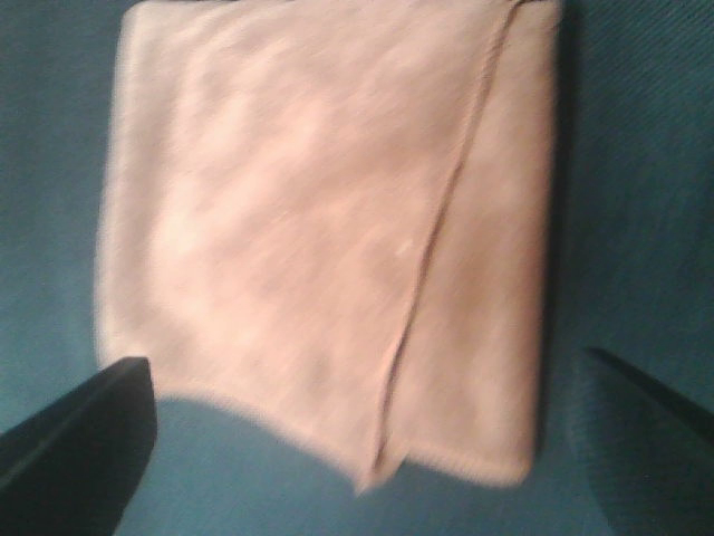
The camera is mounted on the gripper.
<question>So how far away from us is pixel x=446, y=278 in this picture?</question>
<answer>Roughly 17.8 cm.</answer>
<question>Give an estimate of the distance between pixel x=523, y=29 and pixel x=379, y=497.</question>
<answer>I'd say 16.9 cm.</answer>
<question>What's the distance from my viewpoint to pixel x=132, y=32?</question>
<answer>Pixel x=132, y=32 sits about 23.3 cm away.</answer>
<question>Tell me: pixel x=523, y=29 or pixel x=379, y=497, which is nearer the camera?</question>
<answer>Going with pixel x=523, y=29.</answer>
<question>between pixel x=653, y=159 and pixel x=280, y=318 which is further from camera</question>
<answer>That's pixel x=280, y=318.</answer>
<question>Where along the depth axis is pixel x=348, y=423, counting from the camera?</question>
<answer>About 20.2 cm.</answer>
